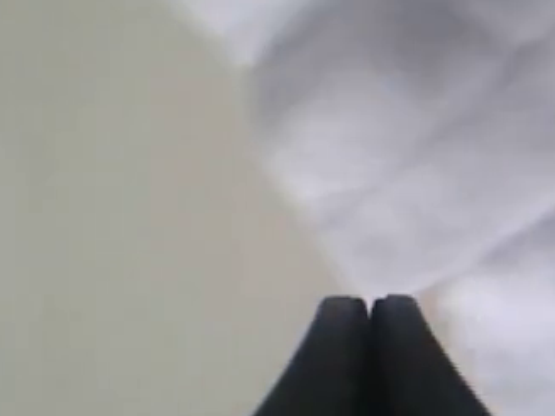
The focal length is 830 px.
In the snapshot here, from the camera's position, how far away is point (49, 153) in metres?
0.192

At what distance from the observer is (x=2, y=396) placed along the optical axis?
0.715ft

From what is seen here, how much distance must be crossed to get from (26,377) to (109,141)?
6.6 centimetres

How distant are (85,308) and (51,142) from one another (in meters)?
0.039

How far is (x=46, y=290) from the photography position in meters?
0.203

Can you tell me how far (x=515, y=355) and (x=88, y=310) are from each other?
0.097 m

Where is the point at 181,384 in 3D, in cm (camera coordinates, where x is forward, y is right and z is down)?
(19.4, -2.1, 3.9)

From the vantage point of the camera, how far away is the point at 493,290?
6.14 inches

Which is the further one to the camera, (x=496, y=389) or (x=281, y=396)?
(x=496, y=389)

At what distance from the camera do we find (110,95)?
181 mm

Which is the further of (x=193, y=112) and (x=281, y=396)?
(x=193, y=112)

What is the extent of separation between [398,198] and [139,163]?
5.8 centimetres

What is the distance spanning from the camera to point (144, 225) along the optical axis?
7.36 inches

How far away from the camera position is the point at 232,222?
17.7 cm

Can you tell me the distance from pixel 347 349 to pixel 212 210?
8.3 centimetres

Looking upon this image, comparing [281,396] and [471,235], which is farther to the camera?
[471,235]

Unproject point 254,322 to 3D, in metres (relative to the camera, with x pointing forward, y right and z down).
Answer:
(0.182, -0.005, 0.024)

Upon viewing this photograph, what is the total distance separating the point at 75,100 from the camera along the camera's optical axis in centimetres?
18.5

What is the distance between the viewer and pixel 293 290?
175 mm

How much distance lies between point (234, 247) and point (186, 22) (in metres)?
0.048

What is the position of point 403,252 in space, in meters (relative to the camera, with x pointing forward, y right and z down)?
(0.162, 0.024, 0.009)
